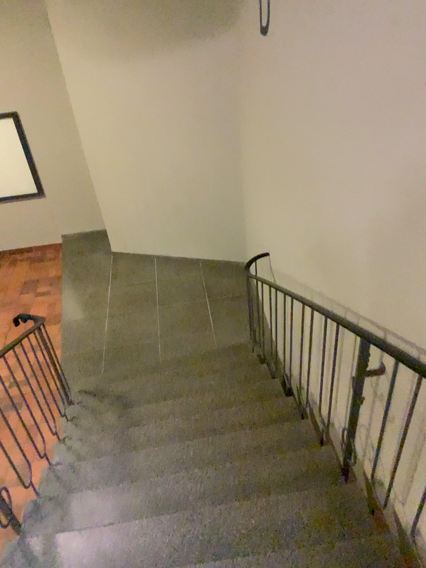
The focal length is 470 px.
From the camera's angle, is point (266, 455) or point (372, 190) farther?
point (266, 455)

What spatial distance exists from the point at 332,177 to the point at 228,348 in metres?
2.65

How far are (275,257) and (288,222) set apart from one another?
2.06 feet

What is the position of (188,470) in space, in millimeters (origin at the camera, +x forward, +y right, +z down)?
(2504, -125, 1023)

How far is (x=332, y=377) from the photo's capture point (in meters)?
2.50

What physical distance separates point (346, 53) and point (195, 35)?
304 cm

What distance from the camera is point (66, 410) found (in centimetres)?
365

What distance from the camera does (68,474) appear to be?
2643mm

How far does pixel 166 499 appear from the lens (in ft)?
7.48

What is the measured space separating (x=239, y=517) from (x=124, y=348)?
3029mm

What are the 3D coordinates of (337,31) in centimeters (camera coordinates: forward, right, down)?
(190, 51, -100)

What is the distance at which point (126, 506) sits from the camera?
2258 mm

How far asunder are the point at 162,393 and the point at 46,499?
55.2 inches

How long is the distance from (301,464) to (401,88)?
1855 mm

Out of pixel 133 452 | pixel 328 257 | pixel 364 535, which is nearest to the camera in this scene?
pixel 364 535

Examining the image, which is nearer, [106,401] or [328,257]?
[328,257]

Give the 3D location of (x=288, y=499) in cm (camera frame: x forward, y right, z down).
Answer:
(217, 35, 102)

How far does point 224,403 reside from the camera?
3.34 meters

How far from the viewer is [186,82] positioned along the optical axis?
16.1 feet

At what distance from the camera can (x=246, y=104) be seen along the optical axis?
4.12 m

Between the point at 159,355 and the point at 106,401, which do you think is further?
the point at 159,355

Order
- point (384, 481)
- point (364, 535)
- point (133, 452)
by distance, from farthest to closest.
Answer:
point (133, 452) → point (384, 481) → point (364, 535)

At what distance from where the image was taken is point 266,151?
3637mm
